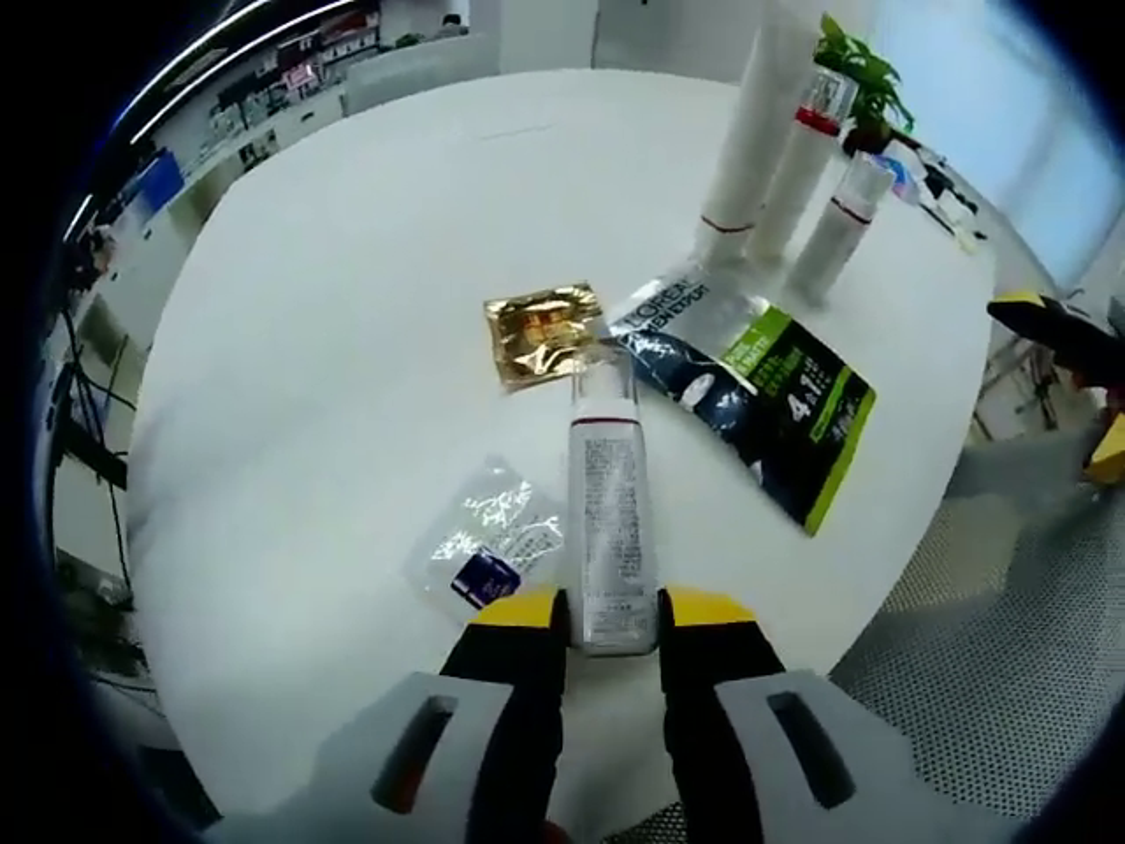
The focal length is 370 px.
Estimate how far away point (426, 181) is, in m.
0.270
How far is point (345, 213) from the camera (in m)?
0.246
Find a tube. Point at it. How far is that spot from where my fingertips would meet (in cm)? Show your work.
Where the fingertips would meet: at (591, 575), depth ≈ 12.4 cm
Tube: at (610, 563), depth ≈ 11.1 cm
Forward = object depth − fingertip depth = 11.1 − 12.4 = -1.3 cm
Right of the fingertips ≈ 0.6 cm
Down from the fingertips ≈ -1.0 cm
Straight-line distance = √(forward² + right² + down²) = √((-1.3)² + 0.6² + (-1.0)²) = 1.7 cm
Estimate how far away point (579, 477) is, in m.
0.129
